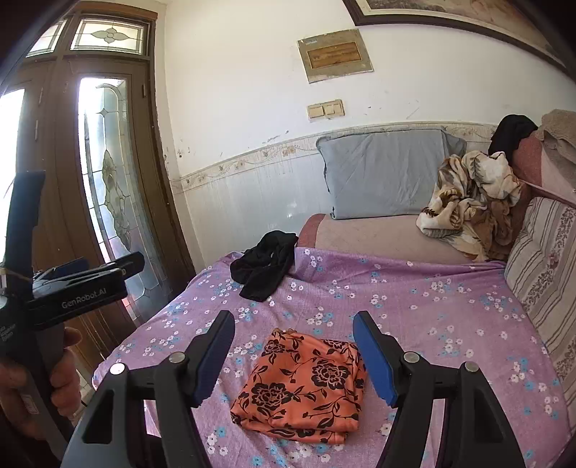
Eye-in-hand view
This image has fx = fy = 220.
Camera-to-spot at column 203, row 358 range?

About 3.0 inches.

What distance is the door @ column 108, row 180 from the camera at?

About 33.1 inches.

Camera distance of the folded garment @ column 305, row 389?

About 14.2 inches.

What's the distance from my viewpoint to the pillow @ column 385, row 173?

About 31.4 inches.

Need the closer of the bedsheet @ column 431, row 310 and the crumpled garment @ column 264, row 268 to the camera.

The bedsheet.

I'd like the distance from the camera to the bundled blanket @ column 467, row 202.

About 23.7 inches.

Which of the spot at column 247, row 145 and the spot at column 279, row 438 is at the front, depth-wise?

The spot at column 279, row 438.

